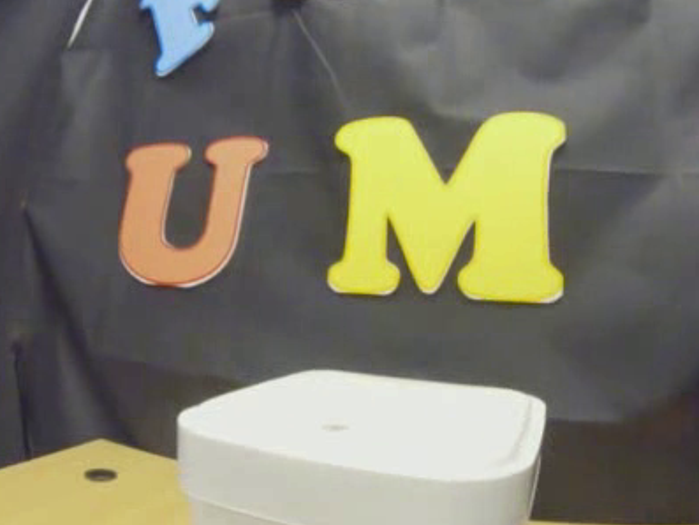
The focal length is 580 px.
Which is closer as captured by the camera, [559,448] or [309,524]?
[309,524]

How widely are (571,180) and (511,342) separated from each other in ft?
0.88

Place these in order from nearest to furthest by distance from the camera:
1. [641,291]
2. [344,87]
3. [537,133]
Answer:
[641,291] → [537,133] → [344,87]

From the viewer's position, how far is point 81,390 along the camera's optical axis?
103.3cm

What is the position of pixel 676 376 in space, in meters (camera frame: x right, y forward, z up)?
(0.424, 0.628, -0.161)

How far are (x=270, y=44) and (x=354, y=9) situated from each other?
0.572ft

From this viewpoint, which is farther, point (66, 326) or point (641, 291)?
point (66, 326)

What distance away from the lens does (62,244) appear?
3.377ft

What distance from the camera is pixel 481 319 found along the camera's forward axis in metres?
0.76

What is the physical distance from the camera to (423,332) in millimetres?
793

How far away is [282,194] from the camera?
0.91 metres

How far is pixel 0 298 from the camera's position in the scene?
1006 mm

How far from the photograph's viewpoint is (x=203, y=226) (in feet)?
3.11

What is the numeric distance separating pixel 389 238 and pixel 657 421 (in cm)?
48.1

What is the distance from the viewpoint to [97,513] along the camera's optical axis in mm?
663

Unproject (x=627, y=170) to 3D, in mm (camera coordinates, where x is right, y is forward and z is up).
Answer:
(375, 694, 151)

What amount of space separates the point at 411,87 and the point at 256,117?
11.21 inches

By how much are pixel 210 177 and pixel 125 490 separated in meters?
0.61

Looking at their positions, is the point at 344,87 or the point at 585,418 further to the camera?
the point at 344,87

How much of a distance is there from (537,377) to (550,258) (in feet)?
0.61

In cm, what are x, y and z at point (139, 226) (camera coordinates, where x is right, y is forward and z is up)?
(-38.8, 99.0, 8.1)

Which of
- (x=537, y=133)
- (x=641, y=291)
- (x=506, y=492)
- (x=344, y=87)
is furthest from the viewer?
(x=344, y=87)

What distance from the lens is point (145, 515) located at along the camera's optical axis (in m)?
0.68
